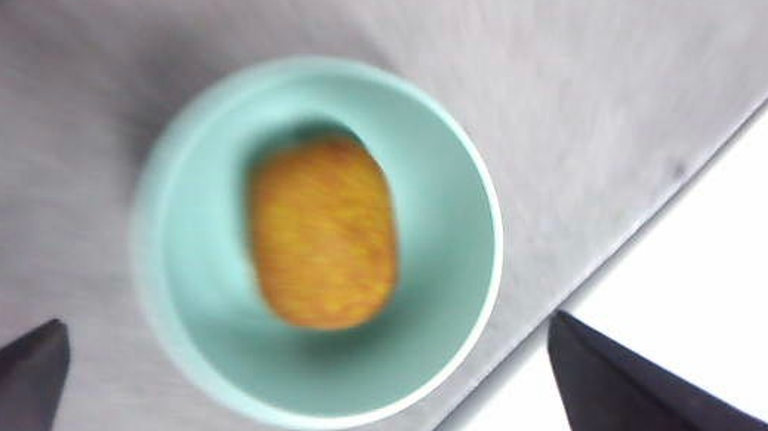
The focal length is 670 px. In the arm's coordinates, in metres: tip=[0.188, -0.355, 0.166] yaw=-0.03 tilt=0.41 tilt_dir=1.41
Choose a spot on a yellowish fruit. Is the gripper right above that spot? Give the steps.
Yellowish fruit: at (323, 231)
Spot straight below the gripper: (297, 274)
Gap right in the image ≈ 0.009 m
Gap up in the image ≈ 0.014 m
Image right, in the arm's axes = (cos(yaw), sin(yaw)) = (cos(-0.03), sin(-0.03)) = (1.000, -0.030)
Image up, in the arm's axes = (-sin(yaw), cos(yaw)) = (0.030, 1.000)
Move = gap right · image right + gap up · image up = 0.009 · (1.000, -0.030) + 0.014 · (0.030, 1.000) = (0.009, 0.014) m
New position = tip + move = (0.188, -0.355) + (0.009, 0.014) = (0.197, -0.341) m
Distance to move = √(0.009² + 0.014²) = 0.017 m
Lined up (within 0.02 m)? 0.017 < 0.02, so yes
